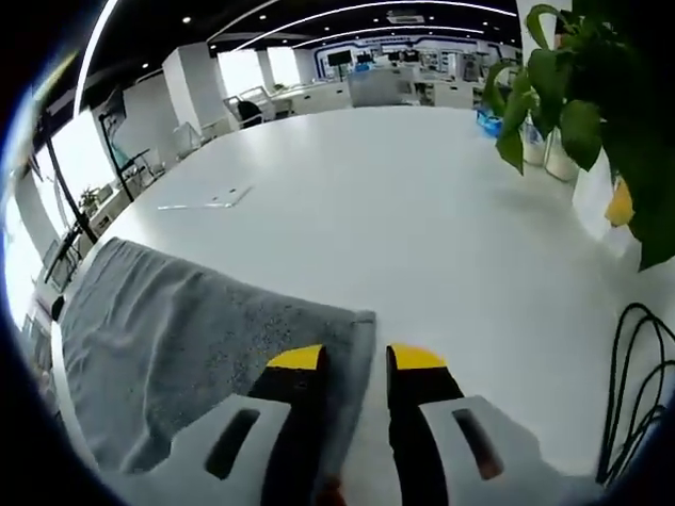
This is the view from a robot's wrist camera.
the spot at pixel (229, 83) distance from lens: 3529 millimetres.
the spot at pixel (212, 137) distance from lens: 3041 millimetres.
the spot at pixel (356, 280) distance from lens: 165 millimetres.
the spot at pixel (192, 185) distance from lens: 426 millimetres.
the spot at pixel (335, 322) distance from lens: 142 millimetres.
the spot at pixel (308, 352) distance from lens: 97 millimetres.
